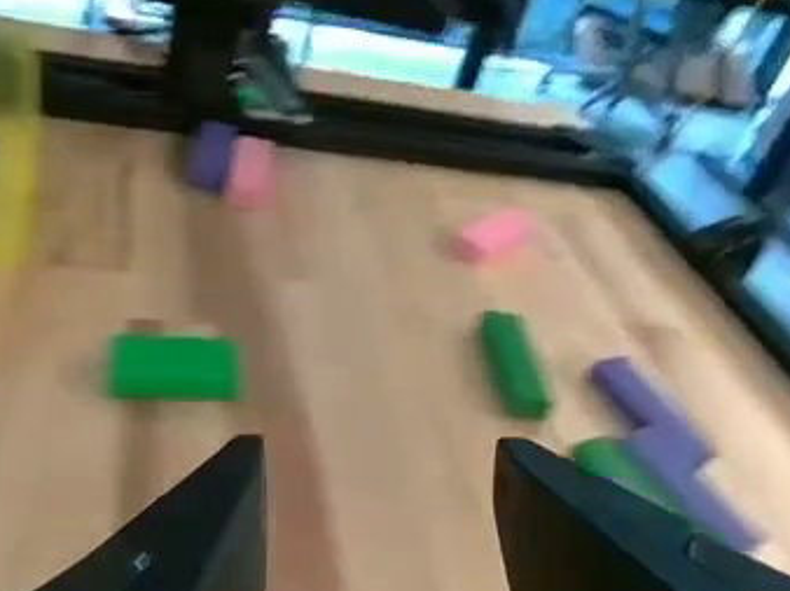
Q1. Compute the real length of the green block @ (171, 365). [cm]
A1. about 5.7 centimetres

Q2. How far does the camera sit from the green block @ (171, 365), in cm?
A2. about 35.0 centimetres

